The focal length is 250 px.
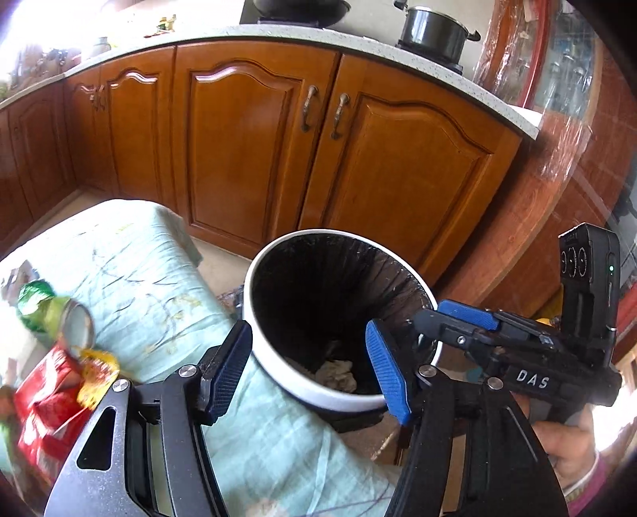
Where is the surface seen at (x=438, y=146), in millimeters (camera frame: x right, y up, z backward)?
(288, 252, -437)

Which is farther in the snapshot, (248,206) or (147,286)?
(248,206)

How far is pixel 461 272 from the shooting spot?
0.646 metres

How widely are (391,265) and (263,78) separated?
0.490 metres

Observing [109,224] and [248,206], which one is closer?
[109,224]

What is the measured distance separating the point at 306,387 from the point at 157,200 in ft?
2.980

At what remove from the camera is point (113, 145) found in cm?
67.0

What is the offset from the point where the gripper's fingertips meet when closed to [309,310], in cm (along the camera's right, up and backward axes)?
(0.5, -3.2, -20.0)

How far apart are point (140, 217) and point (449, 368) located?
984 mm

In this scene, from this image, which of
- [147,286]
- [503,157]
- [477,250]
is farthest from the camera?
[477,250]

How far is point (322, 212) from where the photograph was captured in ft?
2.100

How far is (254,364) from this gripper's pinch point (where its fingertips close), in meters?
0.082

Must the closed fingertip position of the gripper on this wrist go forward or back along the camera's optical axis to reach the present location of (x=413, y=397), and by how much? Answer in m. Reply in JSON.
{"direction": "back", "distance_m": 0.064}

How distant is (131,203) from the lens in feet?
0.996

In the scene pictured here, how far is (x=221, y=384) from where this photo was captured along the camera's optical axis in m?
0.076

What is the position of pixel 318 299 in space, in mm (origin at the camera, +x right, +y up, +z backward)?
(16, -52, -331)

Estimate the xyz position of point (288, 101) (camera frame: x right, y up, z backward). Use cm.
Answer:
(-4.2, 36.0, -46.7)

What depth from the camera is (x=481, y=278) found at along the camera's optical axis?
0.533m

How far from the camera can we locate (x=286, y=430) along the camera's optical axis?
5.93 inches

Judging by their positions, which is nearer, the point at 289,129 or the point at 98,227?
the point at 98,227

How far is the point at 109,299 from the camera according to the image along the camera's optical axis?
0.610 ft

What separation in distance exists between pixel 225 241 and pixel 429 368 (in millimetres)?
820

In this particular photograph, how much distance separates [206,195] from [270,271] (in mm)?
581

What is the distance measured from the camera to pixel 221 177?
65.3 cm

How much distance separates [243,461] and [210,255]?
31.82 inches

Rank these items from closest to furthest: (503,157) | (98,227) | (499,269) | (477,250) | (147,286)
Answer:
(147,286)
(98,227)
(503,157)
(499,269)
(477,250)

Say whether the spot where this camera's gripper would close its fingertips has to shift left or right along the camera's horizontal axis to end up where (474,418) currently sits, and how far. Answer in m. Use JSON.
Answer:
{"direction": "right", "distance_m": 0.057}
